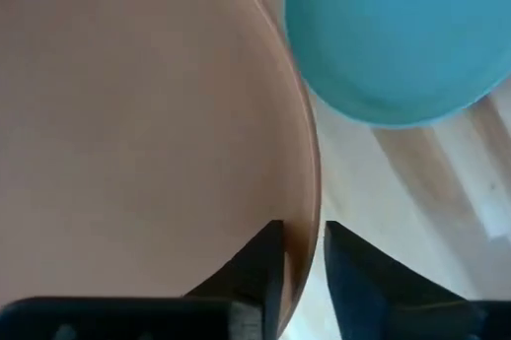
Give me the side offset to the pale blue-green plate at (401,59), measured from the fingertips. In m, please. 0.086 metres to the right, more or less.
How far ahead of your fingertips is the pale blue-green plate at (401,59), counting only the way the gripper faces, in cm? I'd say 17.6 centimetres.
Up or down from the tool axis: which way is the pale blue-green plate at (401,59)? Go up.
